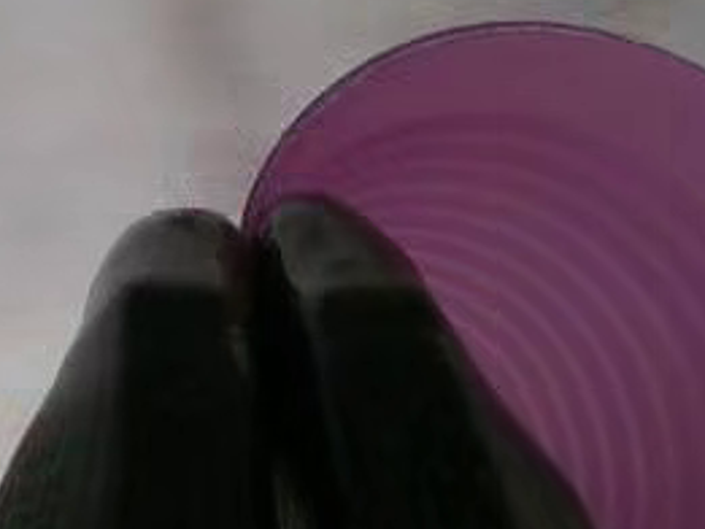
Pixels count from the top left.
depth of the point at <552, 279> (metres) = 0.146
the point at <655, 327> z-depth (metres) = 0.144
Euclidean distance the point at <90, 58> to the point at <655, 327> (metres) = 0.681
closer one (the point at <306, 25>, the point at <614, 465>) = point at <614, 465>
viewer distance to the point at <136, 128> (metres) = 0.768
